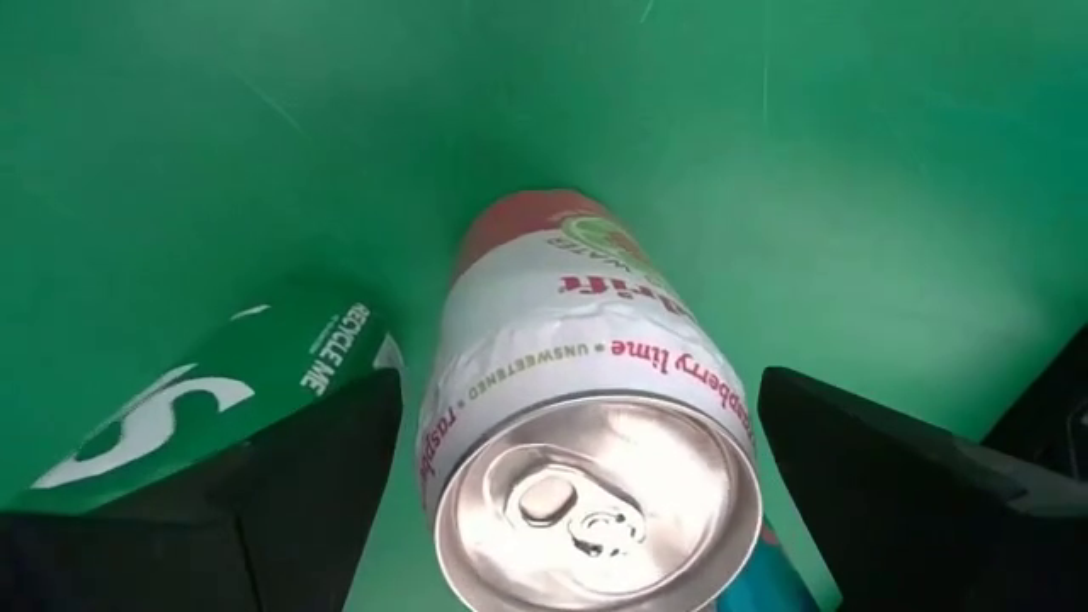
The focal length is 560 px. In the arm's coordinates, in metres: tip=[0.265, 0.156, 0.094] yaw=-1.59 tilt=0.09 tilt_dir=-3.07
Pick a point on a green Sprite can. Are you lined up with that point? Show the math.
Green Sprite can: pixel (255, 395)
Going straight down, the gripper lands at: (593, 399)
Error right in the picture: about -0.076 m
Error up in the picture: about -0.010 m
Picture right, in the arm's axes = (cos(yaw), sin(yaw)) = (cos(-1.59), sin(-1.59)) = (-0.019, -1.000)
Picture up, in the arm's axes = (-sin(yaw), cos(yaw)) = (1.000, -0.019)
Move = error right * picture right + error up * picture up = -0.076 * (-0.019, -1.000) + (-0.010) * (1.000, -0.019) = (-0.009, 0.076) m
Goal = tip + move = (0.265, 0.156) + (-0.009, 0.076) = (0.256, 0.232) m
Length of the move = sqrt((-0.009)^2 + 0.076^2) = 0.077 m
Lined up (within 0.02 m)? 0.077 >= 0.02, so no
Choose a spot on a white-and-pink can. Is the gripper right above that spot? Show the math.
White-and-pink can: pixel (585, 368)
Going straight down, the gripper lands at: (593, 399)
Error right in the picture: about -0.003 m
Error up in the picture: about 0.016 m
Picture right, in the arm's axes = (cos(yaw), sin(yaw)) = (cos(-1.59), sin(-1.59)) = (-0.019, -1.000)
Picture up, in the arm's axes = (-sin(yaw), cos(yaw)) = (1.000, -0.019)
Move = error right * picture right + error up * picture up = -0.003 * (-0.019, -1.000) + 0.016 * (1.000, -0.019) = (0.016, 0.003) m
Goal = tip + move = (0.265, 0.156) + (0.016, 0.003) = (0.281, 0.159) m
Length of the move = sqrt(0.016^2 + 0.003^2) = 0.016 m
Lined up (within 0.02 m)? 0.016 < 0.02, so yes
